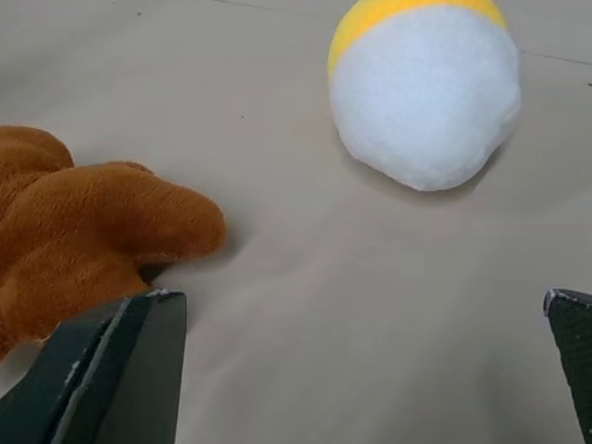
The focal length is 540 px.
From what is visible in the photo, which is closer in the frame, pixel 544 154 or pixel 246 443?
pixel 246 443

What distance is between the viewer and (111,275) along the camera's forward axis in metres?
0.165

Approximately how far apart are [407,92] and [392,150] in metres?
0.020

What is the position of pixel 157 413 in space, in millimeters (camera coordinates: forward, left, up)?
(80, 21, -29)

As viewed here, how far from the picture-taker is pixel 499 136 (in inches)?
7.48

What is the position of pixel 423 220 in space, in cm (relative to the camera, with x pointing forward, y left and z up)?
(18.1, -4.3, 0.0)

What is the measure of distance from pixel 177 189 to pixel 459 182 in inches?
3.77

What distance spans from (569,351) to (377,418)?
0.060 metres

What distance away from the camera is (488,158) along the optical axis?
0.195 metres

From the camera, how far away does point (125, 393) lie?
68 millimetres

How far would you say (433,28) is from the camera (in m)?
0.175

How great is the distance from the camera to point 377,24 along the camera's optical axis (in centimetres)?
18.0

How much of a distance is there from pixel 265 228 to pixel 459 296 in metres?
0.068

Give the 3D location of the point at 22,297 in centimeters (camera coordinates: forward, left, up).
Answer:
(15.5, 7.8, -2.2)

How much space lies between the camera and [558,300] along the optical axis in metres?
0.097

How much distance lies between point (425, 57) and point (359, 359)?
97mm

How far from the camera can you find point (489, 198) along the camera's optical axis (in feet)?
0.602

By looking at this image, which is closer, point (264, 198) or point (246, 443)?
point (246, 443)

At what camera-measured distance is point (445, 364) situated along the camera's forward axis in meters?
0.145

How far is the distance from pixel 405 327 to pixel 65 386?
0.111m
